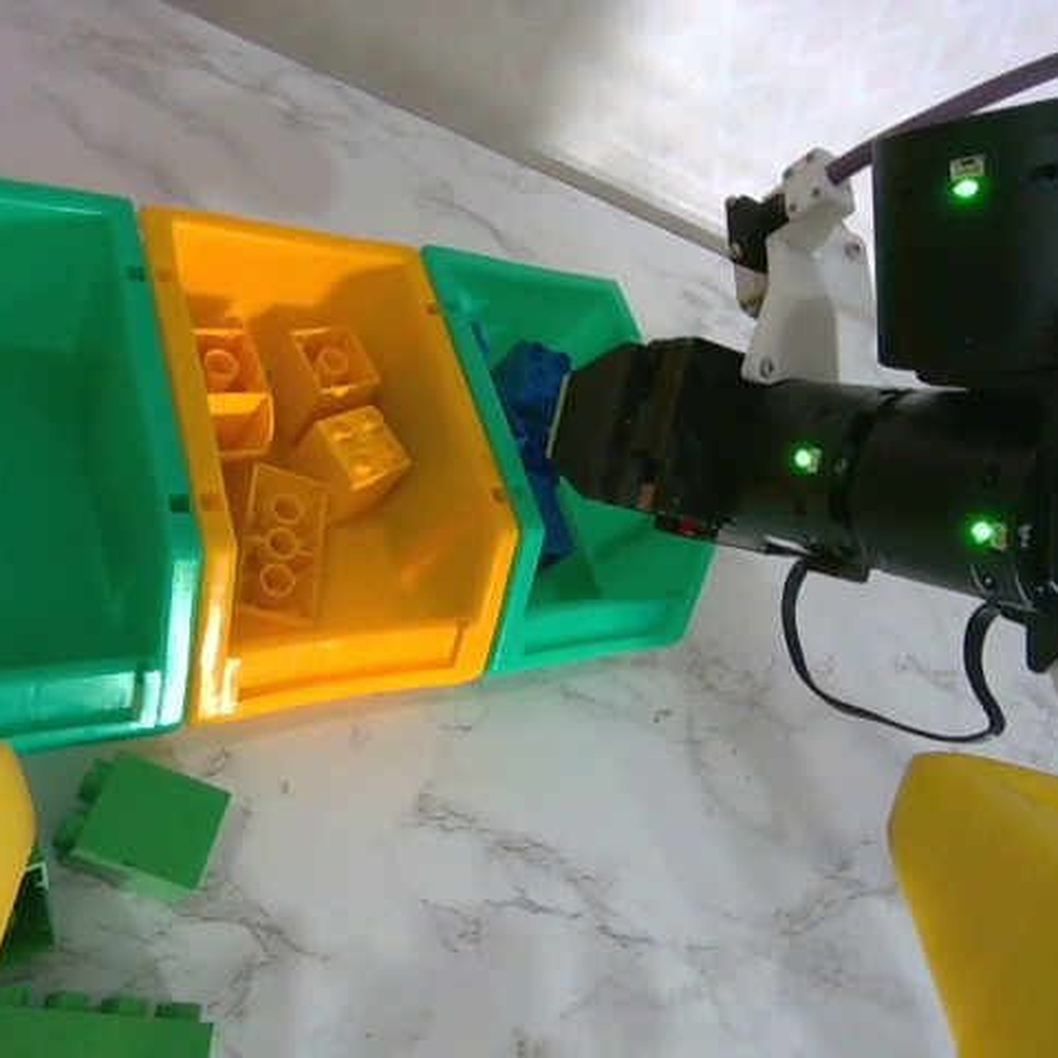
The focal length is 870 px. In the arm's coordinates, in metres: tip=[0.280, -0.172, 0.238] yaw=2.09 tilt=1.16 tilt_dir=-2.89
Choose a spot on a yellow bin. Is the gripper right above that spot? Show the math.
Yellow bin: pixel (344, 662)
Going straight down, the gripper lands at: (72, 962)
Offset right in the picture ≈ 0.063 m
Offset up in the picture ≈ 0.098 m
Picture right, in the arm's axes = (cos(yaw), sin(yaw)) = (cos(2.09), sin(2.09)) = (-0.496, 0.868)
Picture up, in the arm's axes = (-sin(yaw), cos(yaw)) = (-0.868, -0.496)
Move = offset right × picture right + offset up × picture up = 0.063 × (-0.496, 0.868) + 0.098 × (-0.868, -0.496) = (-0.116, 0.006) m
New position = tip + move = (0.280, -0.172) + (-0.116, 0.006) = (0.164, -0.166) m
Distance to move = √((-0.116)² + 0.006²) = 0.116 m
Lined up (within 0.02 m)? 0.116 ≥ 0.02, so no
